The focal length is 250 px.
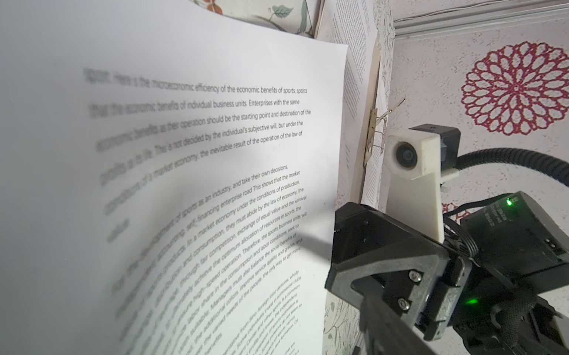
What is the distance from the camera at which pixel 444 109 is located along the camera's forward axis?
2.273 feet

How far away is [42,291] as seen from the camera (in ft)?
0.204

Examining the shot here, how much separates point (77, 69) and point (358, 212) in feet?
0.677

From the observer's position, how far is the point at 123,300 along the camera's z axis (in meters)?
0.083

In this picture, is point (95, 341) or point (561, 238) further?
point (561, 238)

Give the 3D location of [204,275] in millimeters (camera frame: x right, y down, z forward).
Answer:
(-38, 43, 117)

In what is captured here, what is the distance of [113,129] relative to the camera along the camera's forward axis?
0.073 m

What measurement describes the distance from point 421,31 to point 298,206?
0.747 meters

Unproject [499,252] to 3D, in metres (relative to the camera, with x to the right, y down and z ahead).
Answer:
(0.178, 0.058, 0.220)

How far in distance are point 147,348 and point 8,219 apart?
0.052 m

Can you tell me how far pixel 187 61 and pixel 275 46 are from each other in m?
0.070

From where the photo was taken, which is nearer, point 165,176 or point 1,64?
point 1,64

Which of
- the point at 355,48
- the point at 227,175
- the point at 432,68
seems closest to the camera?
the point at 227,175

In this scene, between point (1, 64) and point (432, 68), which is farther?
point (432, 68)

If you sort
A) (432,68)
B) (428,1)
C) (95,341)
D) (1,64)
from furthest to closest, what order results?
(432,68), (428,1), (95,341), (1,64)

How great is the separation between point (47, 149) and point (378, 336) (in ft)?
0.363

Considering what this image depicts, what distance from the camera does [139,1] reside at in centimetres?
7.5

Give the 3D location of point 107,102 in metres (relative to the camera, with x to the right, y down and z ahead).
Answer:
(-0.053, -0.021, 0.071)

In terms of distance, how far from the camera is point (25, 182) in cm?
5.7

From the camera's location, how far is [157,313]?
0.314ft

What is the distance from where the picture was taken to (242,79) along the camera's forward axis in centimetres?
12.3

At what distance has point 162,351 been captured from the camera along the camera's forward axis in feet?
0.328

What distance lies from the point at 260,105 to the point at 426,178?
0.447ft
